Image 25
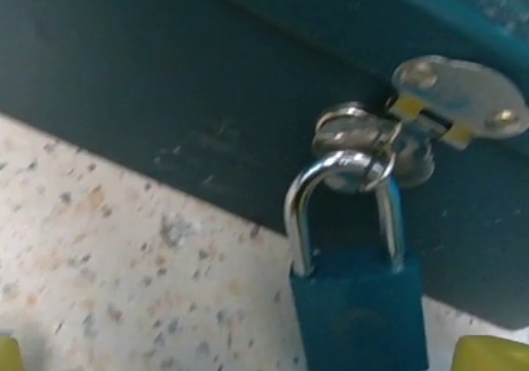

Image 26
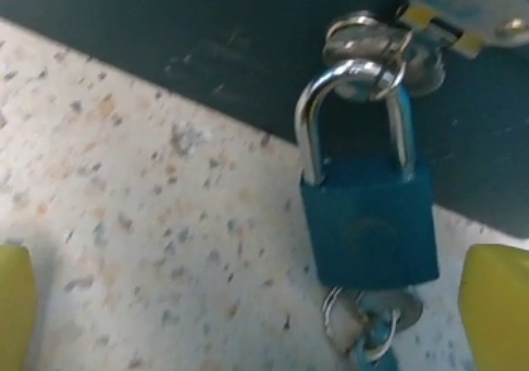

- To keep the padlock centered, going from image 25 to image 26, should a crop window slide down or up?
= up
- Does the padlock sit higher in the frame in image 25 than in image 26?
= no
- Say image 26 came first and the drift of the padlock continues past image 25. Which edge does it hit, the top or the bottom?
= the bottom
